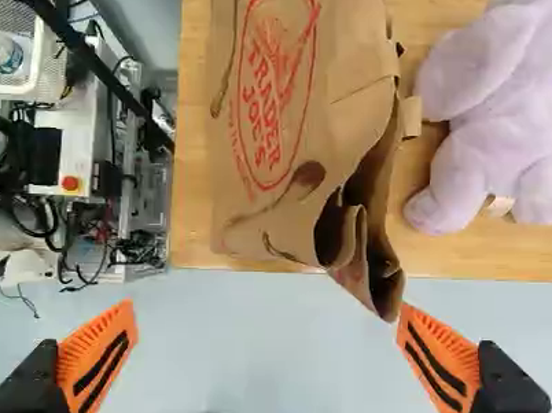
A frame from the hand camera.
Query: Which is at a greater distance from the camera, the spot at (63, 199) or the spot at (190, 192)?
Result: The spot at (63, 199).
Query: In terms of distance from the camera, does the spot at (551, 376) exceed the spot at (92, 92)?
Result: Yep.
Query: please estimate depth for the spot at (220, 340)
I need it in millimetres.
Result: Roughly 1123 mm.
